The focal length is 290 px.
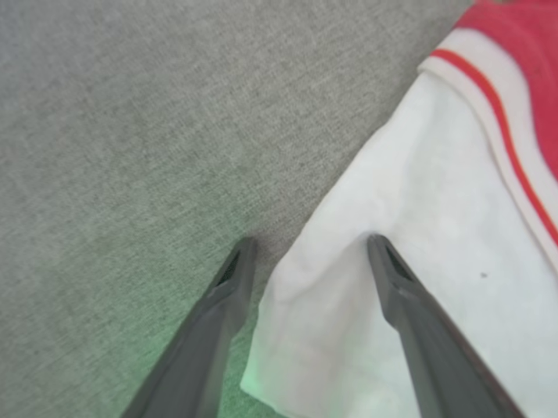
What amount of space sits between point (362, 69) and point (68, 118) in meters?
0.118

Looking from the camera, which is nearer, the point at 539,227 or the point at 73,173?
the point at 539,227

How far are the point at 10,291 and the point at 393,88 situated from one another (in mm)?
169

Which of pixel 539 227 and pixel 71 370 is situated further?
pixel 71 370

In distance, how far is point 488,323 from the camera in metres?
0.096

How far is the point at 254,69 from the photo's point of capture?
0.372 feet

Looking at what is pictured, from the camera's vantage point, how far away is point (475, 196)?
95 mm

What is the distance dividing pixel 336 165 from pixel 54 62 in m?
0.122

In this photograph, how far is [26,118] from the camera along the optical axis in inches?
4.84

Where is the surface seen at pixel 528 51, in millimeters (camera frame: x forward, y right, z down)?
(93, 92, -59)

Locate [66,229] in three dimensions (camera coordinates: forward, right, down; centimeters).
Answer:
(11.9, -8.1, 0.8)

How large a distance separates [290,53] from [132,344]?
0.414 feet

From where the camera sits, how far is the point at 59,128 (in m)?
0.121

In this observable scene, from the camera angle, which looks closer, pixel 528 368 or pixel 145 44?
pixel 528 368

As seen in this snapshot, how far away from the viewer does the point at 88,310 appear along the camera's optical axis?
0.116 m

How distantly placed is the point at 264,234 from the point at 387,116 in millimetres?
66

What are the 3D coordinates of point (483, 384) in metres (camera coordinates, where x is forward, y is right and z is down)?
(0.051, 0.039, 0.034)

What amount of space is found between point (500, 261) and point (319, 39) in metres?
0.108

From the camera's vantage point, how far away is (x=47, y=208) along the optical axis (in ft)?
0.394

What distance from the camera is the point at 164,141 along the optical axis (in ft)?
0.380

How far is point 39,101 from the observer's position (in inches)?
4.83
